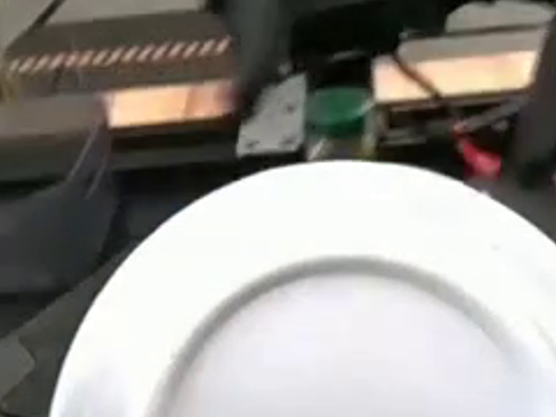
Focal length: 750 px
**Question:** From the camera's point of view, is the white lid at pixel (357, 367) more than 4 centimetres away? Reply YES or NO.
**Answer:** YES

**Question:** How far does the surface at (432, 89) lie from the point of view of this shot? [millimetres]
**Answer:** About 631 millimetres.

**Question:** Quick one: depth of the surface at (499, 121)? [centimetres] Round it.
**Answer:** Maybe 57 centimetres.

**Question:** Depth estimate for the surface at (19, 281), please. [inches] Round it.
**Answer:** I'd say 20 inches.

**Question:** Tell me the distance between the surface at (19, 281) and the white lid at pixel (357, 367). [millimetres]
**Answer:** That's roughly 483 millimetres.

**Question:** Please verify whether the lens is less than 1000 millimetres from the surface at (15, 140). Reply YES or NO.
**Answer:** YES

